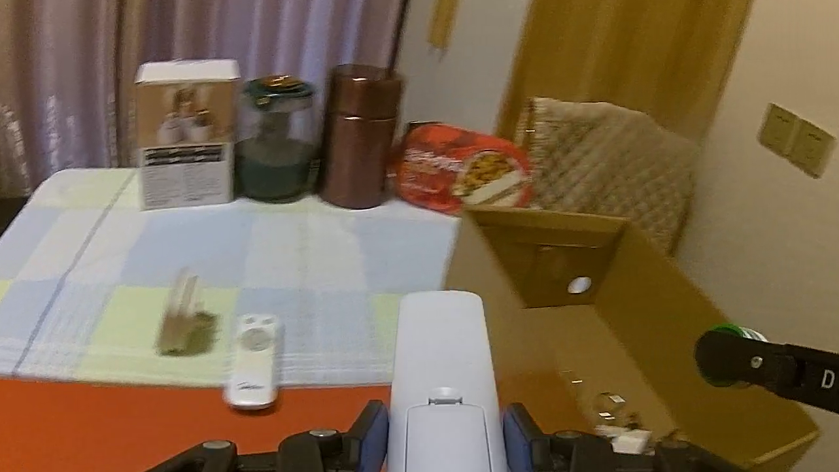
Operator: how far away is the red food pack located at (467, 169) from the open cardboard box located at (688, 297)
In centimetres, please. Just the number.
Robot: 38.2
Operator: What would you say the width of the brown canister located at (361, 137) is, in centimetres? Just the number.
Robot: 9.8
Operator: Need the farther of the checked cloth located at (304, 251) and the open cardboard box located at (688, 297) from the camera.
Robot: checked cloth
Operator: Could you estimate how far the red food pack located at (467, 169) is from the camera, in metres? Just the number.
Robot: 0.709
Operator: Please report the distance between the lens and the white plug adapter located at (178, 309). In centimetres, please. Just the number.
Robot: 37.6
